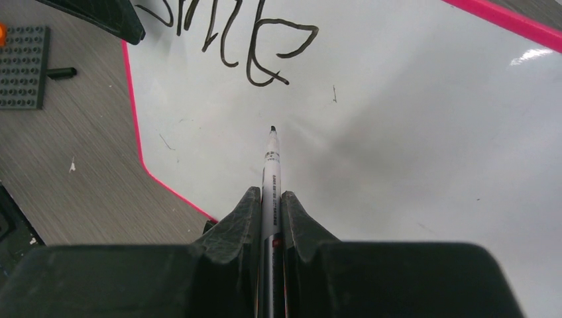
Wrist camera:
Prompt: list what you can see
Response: A white marker held in dark gripper fingers, a whiteboard with black handwriting, a dark grey studded block, and part of an orange object.

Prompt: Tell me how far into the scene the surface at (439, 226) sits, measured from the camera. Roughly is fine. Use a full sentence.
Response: The surface at (439, 226) is at a depth of 19 cm.

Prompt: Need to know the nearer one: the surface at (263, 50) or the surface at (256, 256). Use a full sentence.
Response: Of the surface at (263, 50) and the surface at (256, 256), the camera is closer to the surface at (256, 256).

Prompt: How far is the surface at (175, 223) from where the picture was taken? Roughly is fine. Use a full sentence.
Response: In this image, the depth of the surface at (175, 223) is roughly 38 cm.

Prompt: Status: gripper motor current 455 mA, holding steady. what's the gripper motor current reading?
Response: The gripper motor current is 455 mA.

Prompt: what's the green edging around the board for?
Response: The edging is pink, not green.

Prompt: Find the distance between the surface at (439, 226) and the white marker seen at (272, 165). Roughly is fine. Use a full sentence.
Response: The vector from the surface at (439, 226) to the white marker seen at (272, 165) has a length of 13 cm.

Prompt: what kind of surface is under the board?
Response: A grey-brown wood-grain surface.

